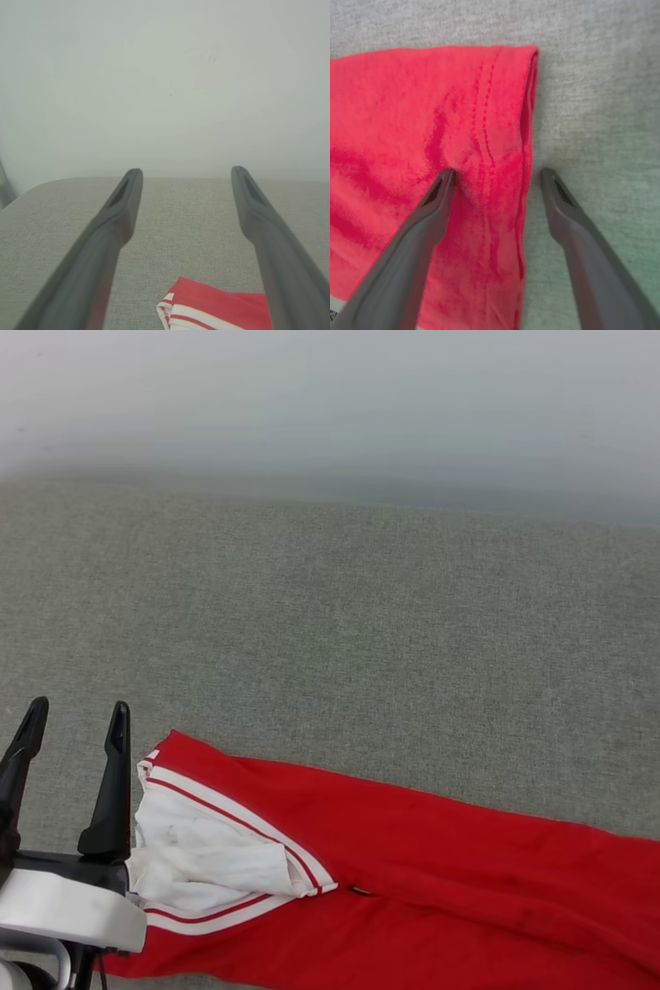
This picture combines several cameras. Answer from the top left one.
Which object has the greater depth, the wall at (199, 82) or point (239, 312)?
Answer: The wall at (199, 82) is the more distant one.
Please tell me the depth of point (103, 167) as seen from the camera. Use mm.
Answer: I'd estimate 735 mm.
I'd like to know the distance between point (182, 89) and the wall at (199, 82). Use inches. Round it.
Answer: Roughly 2 in in a straight line.
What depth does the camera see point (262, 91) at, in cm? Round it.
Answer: Depth: 56 cm.
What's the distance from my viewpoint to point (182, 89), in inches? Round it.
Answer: The camera is 23 in from point (182, 89).
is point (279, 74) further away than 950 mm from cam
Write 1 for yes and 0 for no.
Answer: 0
